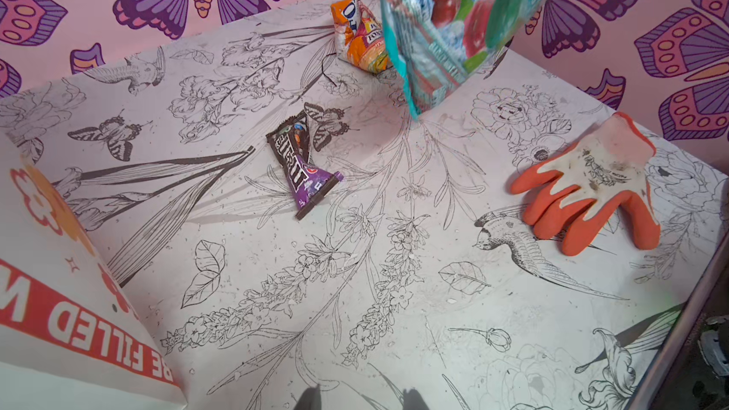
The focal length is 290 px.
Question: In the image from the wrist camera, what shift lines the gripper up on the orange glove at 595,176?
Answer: 27.1 centimetres right, 0.1 centimetres up.

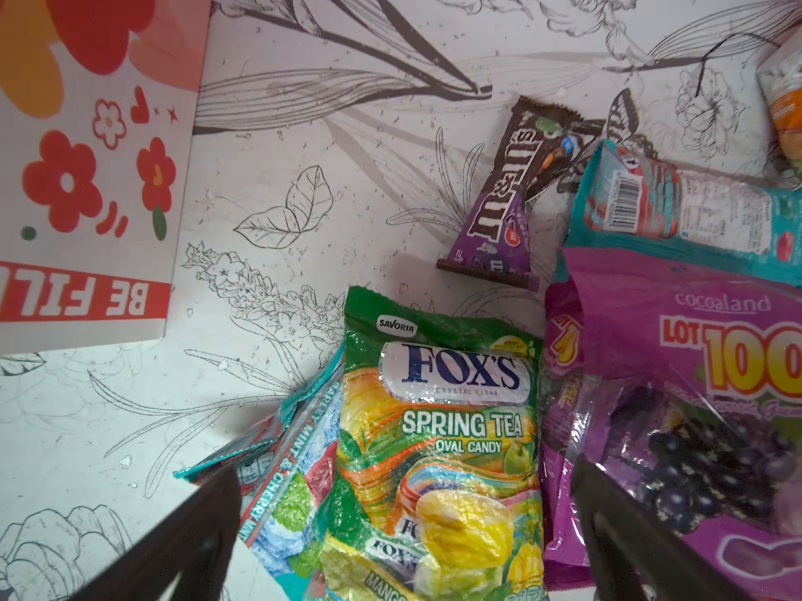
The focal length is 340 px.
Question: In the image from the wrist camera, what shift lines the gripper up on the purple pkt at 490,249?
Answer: 4.8 centimetres right, 2.1 centimetres up.

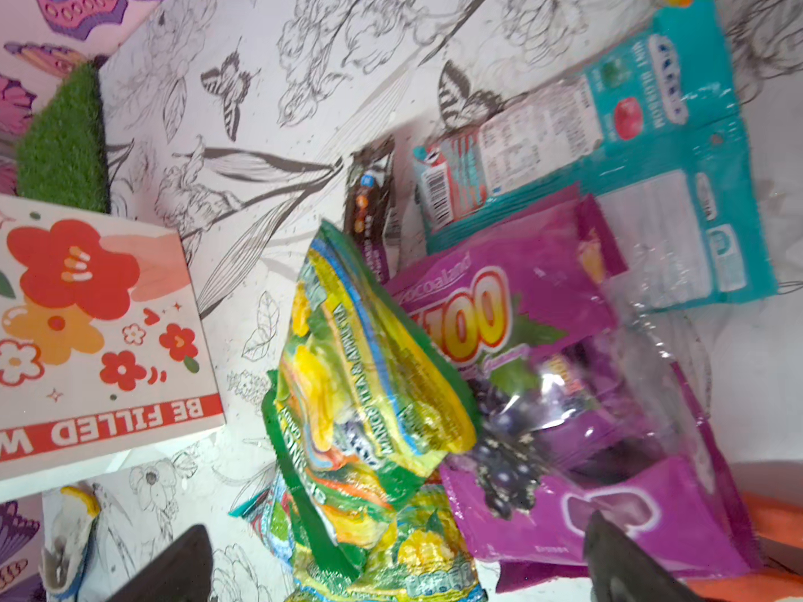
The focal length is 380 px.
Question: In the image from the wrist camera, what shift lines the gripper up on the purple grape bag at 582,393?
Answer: 6.7 centimetres right, 0.6 centimetres up.

